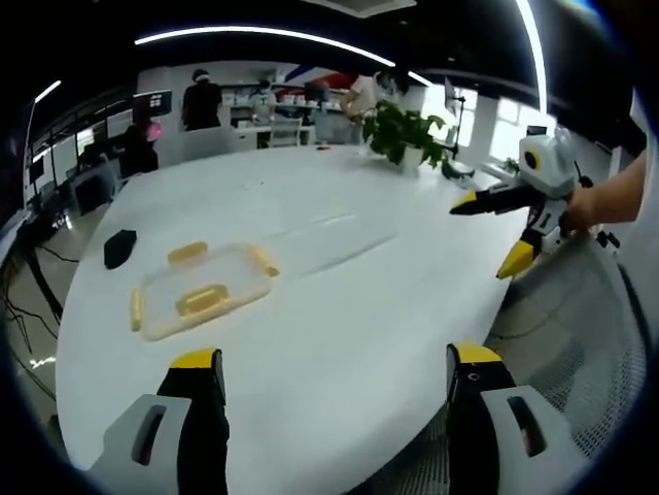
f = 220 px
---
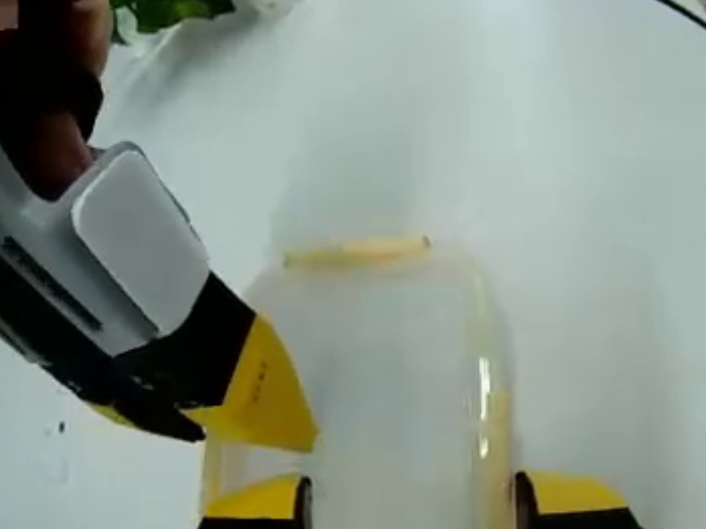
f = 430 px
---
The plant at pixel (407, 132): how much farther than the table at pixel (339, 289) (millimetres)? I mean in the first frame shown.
454

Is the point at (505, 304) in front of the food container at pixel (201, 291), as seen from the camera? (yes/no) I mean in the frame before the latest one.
no

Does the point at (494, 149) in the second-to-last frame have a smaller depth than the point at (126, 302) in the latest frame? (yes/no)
no

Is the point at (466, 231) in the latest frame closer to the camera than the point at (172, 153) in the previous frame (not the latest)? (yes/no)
yes

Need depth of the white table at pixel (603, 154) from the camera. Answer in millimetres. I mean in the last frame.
223

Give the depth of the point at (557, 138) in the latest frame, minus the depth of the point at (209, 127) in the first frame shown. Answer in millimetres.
-1621

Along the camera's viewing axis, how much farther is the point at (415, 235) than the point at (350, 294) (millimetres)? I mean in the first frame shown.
139

